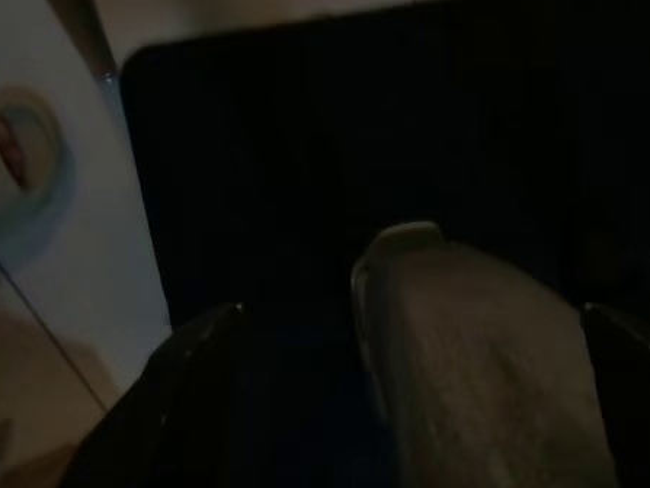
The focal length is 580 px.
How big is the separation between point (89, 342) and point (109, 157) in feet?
0.616

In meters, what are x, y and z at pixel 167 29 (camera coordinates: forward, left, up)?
(0.585, 0.153, 0.211)

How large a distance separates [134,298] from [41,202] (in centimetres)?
12.7

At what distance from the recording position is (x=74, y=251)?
0.600 metres

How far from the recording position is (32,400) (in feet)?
1.976

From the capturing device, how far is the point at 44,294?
60.1 cm

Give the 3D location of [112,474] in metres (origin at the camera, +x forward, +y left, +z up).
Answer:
(0.069, 0.025, -0.027)

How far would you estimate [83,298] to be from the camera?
603 mm

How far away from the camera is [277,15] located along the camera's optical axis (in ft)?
1.952

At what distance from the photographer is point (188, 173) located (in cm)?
59.0

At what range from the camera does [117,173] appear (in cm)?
59.6

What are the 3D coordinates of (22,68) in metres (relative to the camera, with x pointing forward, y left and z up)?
(0.589, 0.294, 0.171)

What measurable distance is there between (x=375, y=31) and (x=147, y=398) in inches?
22.94

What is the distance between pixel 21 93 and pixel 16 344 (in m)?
0.248

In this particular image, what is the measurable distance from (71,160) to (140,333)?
0.608 feet

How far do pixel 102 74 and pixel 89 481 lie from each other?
1.871ft

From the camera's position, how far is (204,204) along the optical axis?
1.943 ft

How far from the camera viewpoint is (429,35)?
1.988 ft
